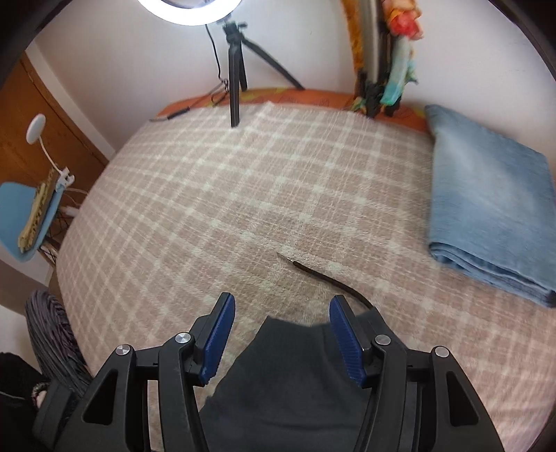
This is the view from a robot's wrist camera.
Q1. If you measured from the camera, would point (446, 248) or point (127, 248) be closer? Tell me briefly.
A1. Closer: point (446, 248)

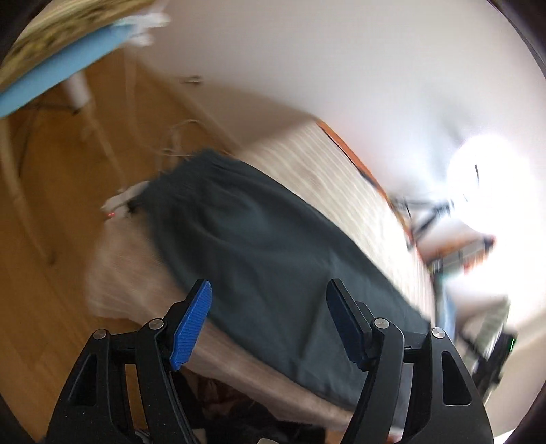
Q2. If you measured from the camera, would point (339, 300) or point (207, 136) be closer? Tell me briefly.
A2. Closer: point (339, 300)

